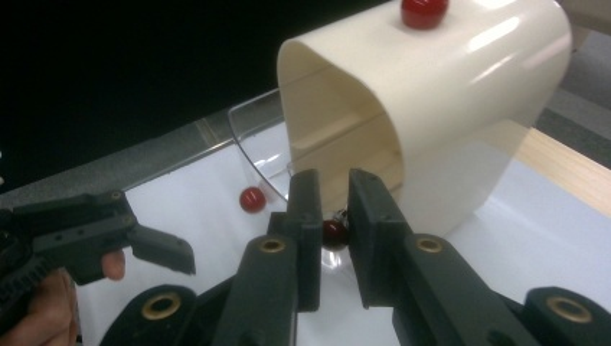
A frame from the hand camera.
More than 1.7 inches between the camera and the small red knob at x=335, y=232?
A) Yes
B) No
A
Compared with pixel x=500, y=166, is pixel x=114, y=124 farther from the camera?
A) No
B) Yes
B
I'd like to know the distance between pixel x=502, y=152 and the small red knob at x=335, y=232.
A) 8.3 inches
B) 15.2 inches
A
